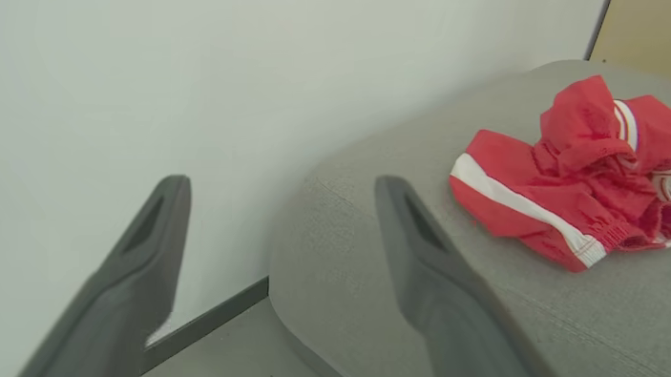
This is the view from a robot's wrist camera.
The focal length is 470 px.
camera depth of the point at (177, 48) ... 45.3 centimetres
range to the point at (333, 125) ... 73.4 centimetres
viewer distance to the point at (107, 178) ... 46.9 centimetres
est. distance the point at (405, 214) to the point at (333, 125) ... 64.9 centimetres
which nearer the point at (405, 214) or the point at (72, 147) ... the point at (405, 214)
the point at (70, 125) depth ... 40.8 centimetres
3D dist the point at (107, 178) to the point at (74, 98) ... 10.0 centimetres
